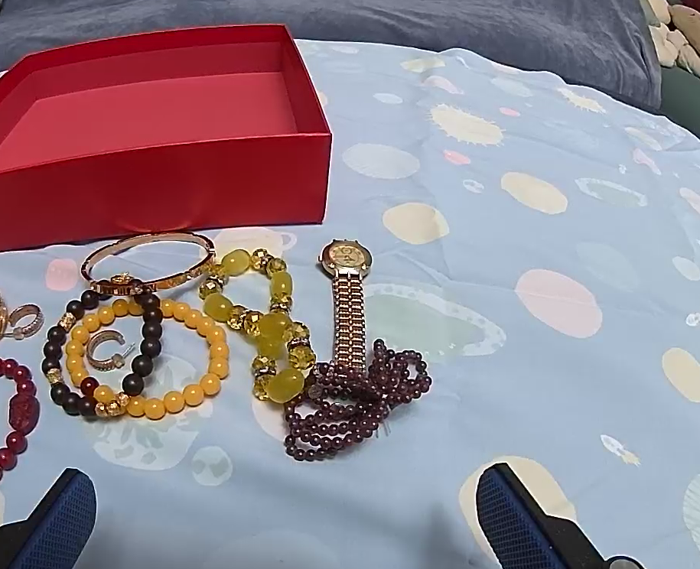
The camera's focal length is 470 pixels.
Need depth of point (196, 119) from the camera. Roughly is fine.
Point (196, 119) sits about 32 cm away.
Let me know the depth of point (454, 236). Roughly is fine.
Roughly 25 cm from the viewpoint.
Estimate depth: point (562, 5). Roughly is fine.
107 cm.
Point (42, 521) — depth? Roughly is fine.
7 cm.
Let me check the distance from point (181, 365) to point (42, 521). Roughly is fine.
Looks like 10 cm.
